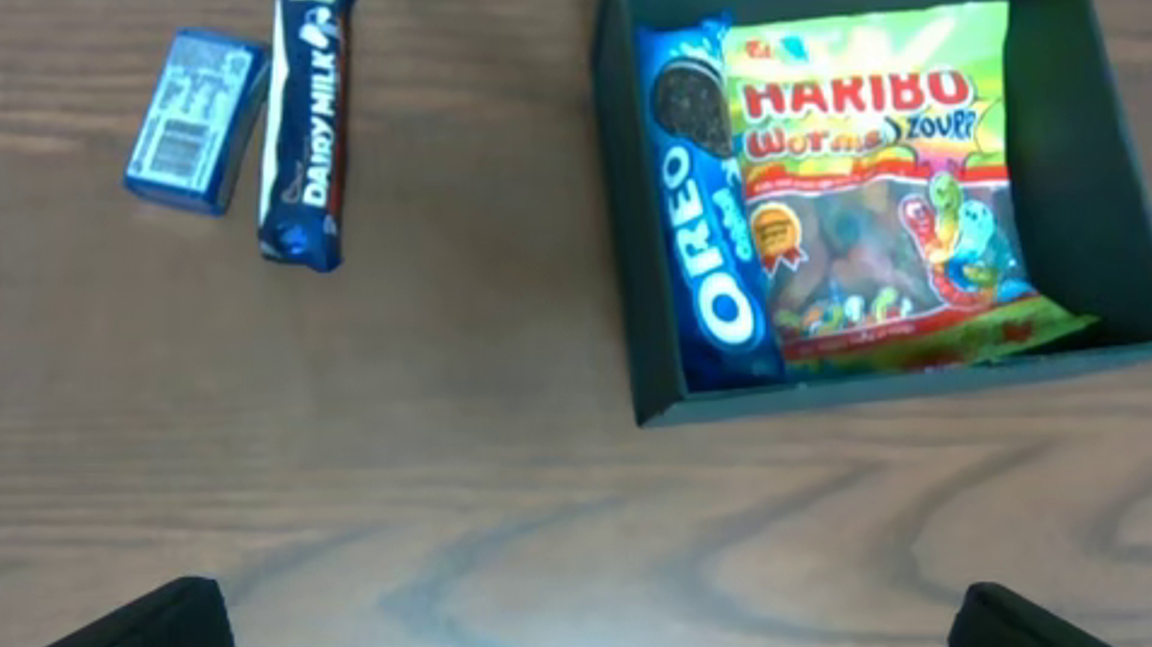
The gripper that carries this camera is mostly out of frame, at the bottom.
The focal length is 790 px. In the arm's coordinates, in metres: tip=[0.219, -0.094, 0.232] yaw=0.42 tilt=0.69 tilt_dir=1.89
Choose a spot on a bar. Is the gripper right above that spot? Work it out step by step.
Bar: pixel (307, 117)
Where the gripper would land: (527, 557)
Gap right in the image ≈ -0.101 m
Gap up in the image ≈ 0.183 m
Image right, in the arm's axes = (cos(yaw), sin(yaw)) = (cos(0.42), sin(0.42)) = (0.913, 0.408)
Image up, in the arm's axes = (-sin(yaw), cos(yaw)) = (-0.408, 0.913)
Move = gap right × image right + gap up × image up = -0.101 × (0.913, 0.408) + 0.183 × (-0.408, 0.913) = (-0.167, 0.126) m
New position = tip + move = (0.219, -0.094) + (-0.167, 0.126) = (0.052, 0.032) m
Distance to move = √((-0.167)² + 0.126²) = 0.209 m
Lined up (within 0.02 m)? 0.209 ≥ 0.02, so no
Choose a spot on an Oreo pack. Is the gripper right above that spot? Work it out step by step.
Oreo pack: pixel (704, 225)
Where the gripper would land: (527, 557)
Gap right in the image ≈ 0.067 m
Gap up in the image ≈ 0.133 m
Image right, in the arm's axes = (cos(yaw), sin(yaw)) = (cos(0.42), sin(0.42)) = (0.913, 0.408)
Image up, in the arm's axes = (-sin(yaw), cos(yaw)) = (-0.408, 0.913)
Move = gap right × image right + gap up × image up = 0.067 × (0.913, 0.408) + 0.133 × (-0.408, 0.913) = (0.007, 0.149) m
New position = tip + move = (0.219, -0.094) + (0.007, 0.149) = (0.226, 0.055) m
Distance to move = √(0.007² + 0.149²) = 0.149 m
Lined up (within 0.02 m)? 0.149 ≥ 0.02, so no
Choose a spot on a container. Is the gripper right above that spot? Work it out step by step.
Container: pixel (1102, 153)
Where the gripper would land: (527, 557)
Gap right in the image ≈ 0.228 m
Gap up in the image ≈ 0.163 m
Image right, in the arm's axes = (cos(yaw), sin(yaw)) = (cos(0.42), sin(0.42)) = (0.913, 0.408)
Image up, in the arm's axes = (-sin(yaw), cos(yaw)) = (-0.408, 0.913)
Move = gap right × image right + gap up × image up = 0.228 × (0.913, 0.408) + 0.163 × (-0.408, 0.913) = (0.142, 0.242) m
New position = tip + move = (0.219, -0.094) + (0.142, 0.242) = (0.361, 0.148) m
Distance to move = √(0.142² + 0.242²) = 0.281 m
Lined up (within 0.02 m)? 0.281 ≥ 0.02, so no
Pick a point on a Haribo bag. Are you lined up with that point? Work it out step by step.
Haribo bag: pixel (882, 177)
Where the gripper would land: (527, 557)
Gap right in the image ≈ 0.156 m
Gap up in the image ≈ 0.169 m
Image right, in the arm's axes = (cos(yaw), sin(yaw)) = (cos(0.42), sin(0.42)) = (0.913, 0.408)
Image up, in the arm's axes = (-sin(yaw), cos(yaw)) = (-0.408, 0.913)
Move = gap right × image right + gap up × image up = 0.156 × (0.913, 0.408) + 0.169 × (-0.408, 0.913) = (0.073, 0.218) m
New position = tip + move = (0.219, -0.094) + (0.073, 0.218) = (0.292, 0.124) m
Distance to move = √(0.073² + 0.218²) = 0.230 m
Lined up (within 0.02 m)? 0.230 ≥ 0.02, so no
